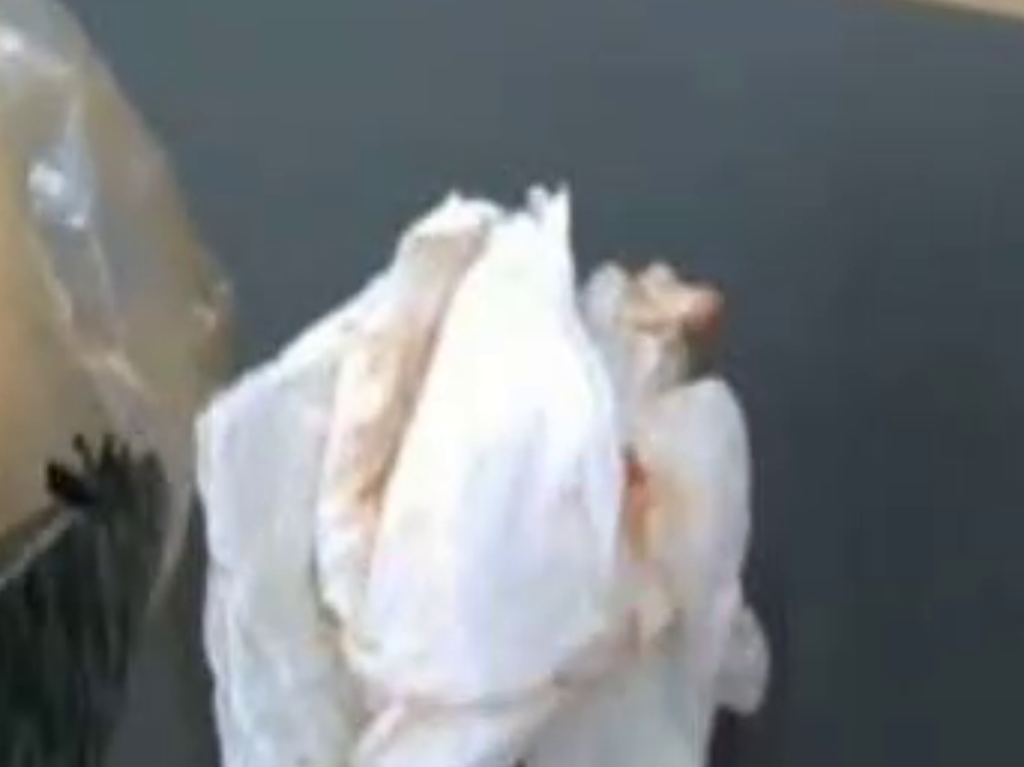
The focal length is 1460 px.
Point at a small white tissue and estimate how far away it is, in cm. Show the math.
Position in the image: (471, 501)
Opposite edges: (207, 559), (749, 502)
Apparent size = √((749 − 207)² + (559 − 502)²) = 545 px
Actual size ≈ 5.5 cm
Distance from the camera = focal length × actual size / apparent size = 1460 × 5.5 / 545 = 14.7 cm
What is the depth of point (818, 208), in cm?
22.3
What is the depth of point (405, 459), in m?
0.14
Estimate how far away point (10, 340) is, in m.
0.14
